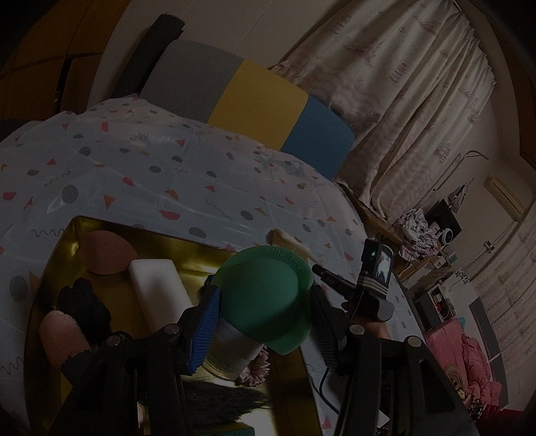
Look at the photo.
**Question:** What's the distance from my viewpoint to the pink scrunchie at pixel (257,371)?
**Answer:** approx. 19.4 cm

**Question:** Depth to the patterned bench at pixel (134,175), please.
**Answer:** approx. 32.4 cm

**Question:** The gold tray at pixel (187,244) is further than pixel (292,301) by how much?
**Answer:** approx. 13.5 cm

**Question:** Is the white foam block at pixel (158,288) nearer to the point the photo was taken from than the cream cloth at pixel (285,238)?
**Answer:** yes

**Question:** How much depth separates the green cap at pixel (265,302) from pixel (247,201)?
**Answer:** approx. 38.4 cm

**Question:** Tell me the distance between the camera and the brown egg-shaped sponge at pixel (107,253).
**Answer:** approx. 16.9 cm

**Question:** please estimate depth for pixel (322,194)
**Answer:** approx. 73.5 cm

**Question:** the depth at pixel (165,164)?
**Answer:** approx. 40.9 cm

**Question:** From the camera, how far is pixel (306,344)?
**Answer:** approx. 28.4 cm

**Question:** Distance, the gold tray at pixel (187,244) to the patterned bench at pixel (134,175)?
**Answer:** approx. 21.4 cm

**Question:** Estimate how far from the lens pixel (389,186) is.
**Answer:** approx. 126.3 cm

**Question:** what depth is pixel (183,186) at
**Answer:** approx. 38.8 cm

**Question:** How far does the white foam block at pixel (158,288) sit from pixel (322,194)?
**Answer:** approx. 66.7 cm

